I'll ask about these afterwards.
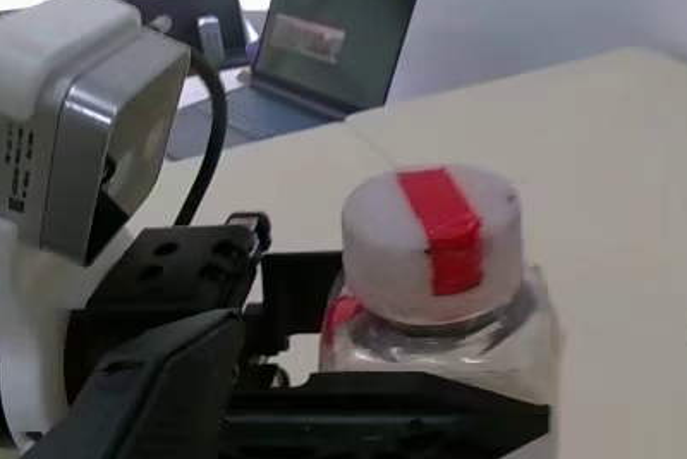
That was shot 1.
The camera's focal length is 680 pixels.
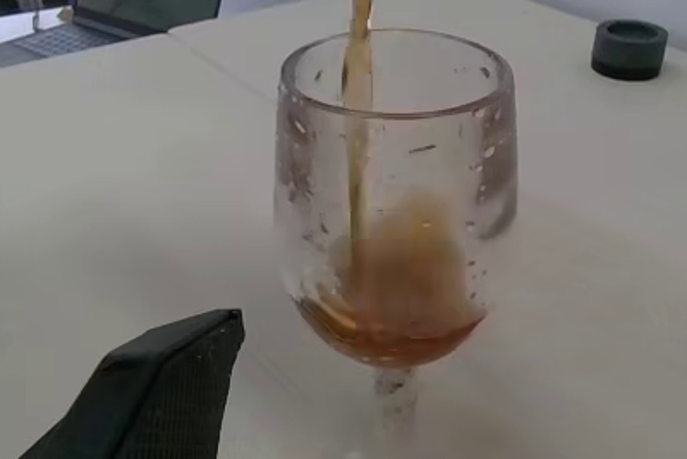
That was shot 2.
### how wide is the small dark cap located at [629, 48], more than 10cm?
No

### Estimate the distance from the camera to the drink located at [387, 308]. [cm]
18.8

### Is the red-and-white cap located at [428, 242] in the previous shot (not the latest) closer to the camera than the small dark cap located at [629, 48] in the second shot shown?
Yes

